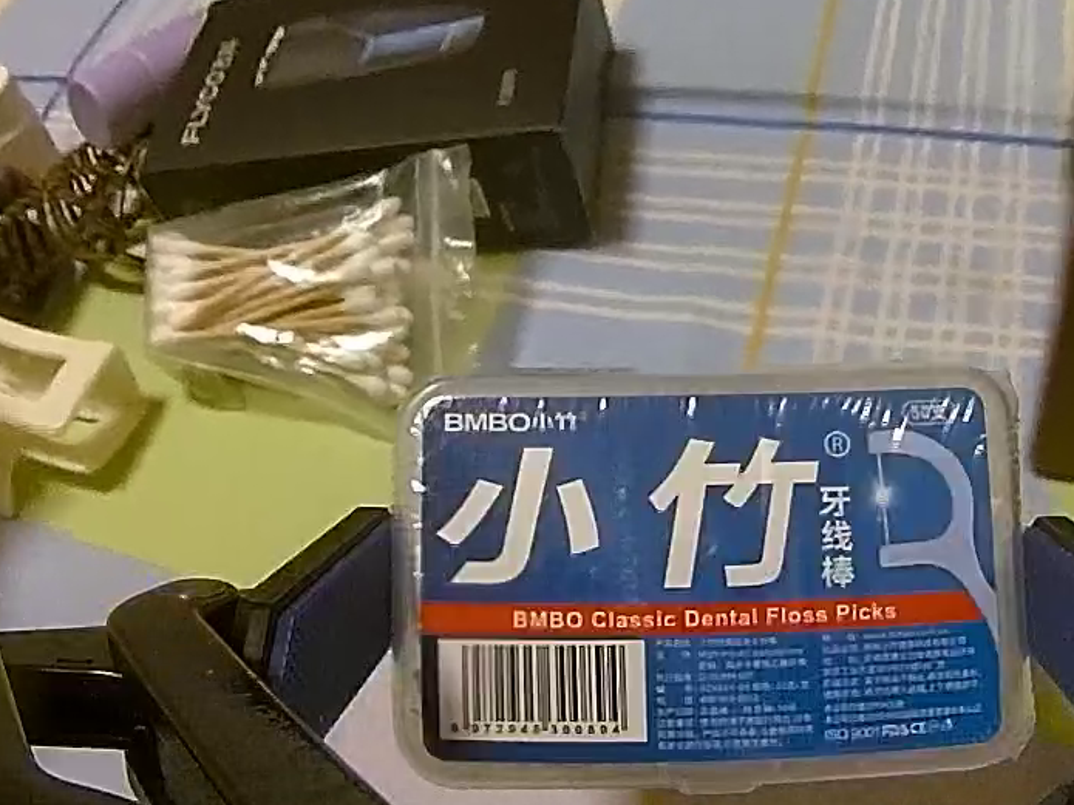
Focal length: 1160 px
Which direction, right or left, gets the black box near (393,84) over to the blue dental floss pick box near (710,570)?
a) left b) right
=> b
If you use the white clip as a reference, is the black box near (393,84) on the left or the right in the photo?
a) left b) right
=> b
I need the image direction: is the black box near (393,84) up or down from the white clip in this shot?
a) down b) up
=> b
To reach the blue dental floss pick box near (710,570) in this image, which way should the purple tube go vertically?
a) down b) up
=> a
